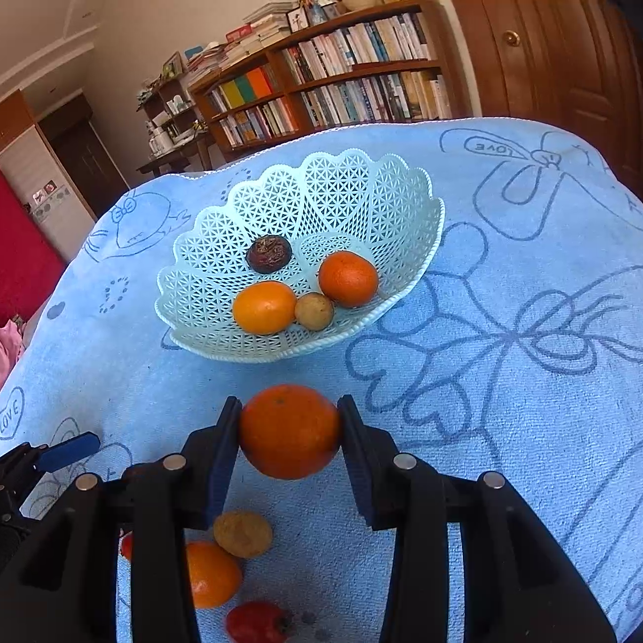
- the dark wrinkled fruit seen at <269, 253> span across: 39 millimetres
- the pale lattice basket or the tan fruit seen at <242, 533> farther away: the pale lattice basket
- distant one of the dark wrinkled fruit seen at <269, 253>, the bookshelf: the bookshelf
